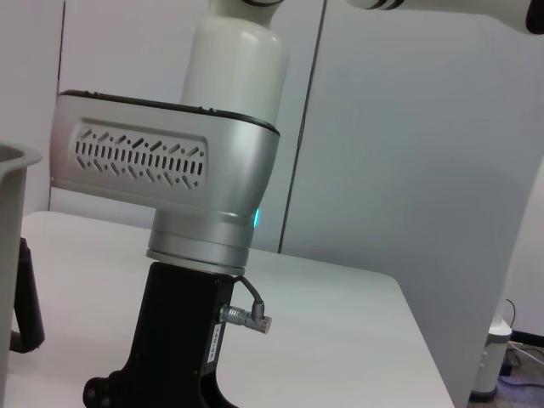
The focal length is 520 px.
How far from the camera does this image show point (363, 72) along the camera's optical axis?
0.787m

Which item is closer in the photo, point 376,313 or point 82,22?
point 376,313

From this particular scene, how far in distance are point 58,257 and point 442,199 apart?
1.859ft

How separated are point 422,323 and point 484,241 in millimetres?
167

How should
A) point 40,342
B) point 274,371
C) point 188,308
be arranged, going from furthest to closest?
1. point 274,371
2. point 40,342
3. point 188,308

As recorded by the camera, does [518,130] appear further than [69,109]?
Yes

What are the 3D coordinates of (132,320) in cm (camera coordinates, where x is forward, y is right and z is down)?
(52.4, -13.5, 11.4)

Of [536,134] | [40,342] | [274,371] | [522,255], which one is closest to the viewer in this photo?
[40,342]

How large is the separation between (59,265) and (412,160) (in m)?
0.530

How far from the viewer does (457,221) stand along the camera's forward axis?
82.4cm

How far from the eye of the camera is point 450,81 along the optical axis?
78.1 centimetres

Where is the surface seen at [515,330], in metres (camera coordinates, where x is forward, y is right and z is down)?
(2.321, 1.104, 0.545)

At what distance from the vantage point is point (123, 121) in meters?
0.254

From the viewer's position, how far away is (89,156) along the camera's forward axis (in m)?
0.258

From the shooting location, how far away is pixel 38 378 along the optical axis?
1.338ft

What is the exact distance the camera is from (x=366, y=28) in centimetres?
77.5

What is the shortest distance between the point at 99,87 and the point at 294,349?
0.530 metres

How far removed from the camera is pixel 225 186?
249 mm

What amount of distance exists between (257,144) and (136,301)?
1.215 ft

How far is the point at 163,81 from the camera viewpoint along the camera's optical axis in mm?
810

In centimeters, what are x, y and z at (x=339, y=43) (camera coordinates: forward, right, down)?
(78.2, 10.9, -24.6)

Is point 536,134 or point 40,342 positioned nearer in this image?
point 40,342

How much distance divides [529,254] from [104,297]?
213.1cm
